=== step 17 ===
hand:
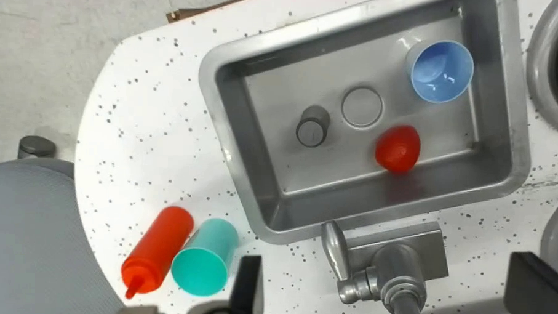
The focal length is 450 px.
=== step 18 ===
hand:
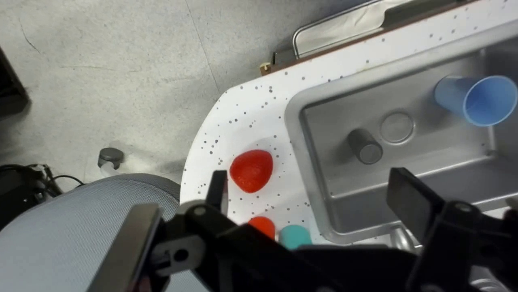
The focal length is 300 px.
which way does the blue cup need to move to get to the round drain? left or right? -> left
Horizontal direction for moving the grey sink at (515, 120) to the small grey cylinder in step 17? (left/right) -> left
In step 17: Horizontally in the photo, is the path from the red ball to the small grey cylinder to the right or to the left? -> left
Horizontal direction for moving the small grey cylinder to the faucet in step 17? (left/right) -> right
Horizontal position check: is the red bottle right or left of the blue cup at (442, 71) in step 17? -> left
